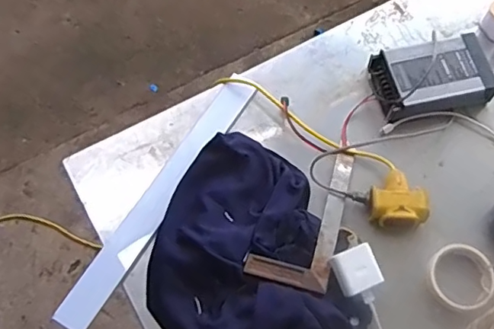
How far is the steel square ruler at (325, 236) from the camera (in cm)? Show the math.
Opposite edges: (336, 154), (303, 290)
Real span ≈ 20.2 cm
Apparent span = √((336 - 303)² + (290 - 154)²) = 140 px
Focal length ≈ 540 px
Depth = focal length × real span / apparent span = 540 × 20.2 / 140 = 77.9 cm
